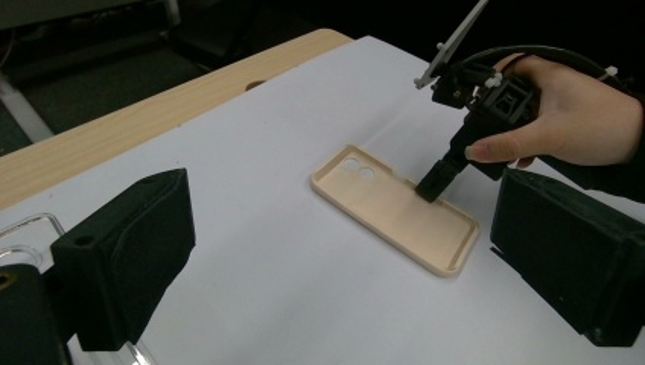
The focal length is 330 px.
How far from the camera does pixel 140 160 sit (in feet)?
1.14

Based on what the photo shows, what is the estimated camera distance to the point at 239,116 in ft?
1.35

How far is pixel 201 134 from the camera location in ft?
1.26

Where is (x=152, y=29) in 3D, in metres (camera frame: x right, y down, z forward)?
(-0.923, -0.837, 1.788)

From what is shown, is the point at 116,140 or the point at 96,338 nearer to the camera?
the point at 96,338

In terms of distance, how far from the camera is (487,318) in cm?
27.8

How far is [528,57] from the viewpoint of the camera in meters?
0.27

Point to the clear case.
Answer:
(34, 224)

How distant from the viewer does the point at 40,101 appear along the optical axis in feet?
4.32

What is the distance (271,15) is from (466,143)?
0.99 metres

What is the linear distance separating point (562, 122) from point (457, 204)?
14.4 cm

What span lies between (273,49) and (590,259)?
1.904 ft

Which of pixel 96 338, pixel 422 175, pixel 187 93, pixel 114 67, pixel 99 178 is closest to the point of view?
pixel 96 338

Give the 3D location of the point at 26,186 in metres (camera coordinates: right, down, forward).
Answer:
(-0.299, 0.003, 0.331)

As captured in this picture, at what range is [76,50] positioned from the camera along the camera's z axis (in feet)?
5.17

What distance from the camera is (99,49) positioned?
1.61m

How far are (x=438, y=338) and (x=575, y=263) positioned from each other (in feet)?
0.73

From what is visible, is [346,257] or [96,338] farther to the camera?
[346,257]
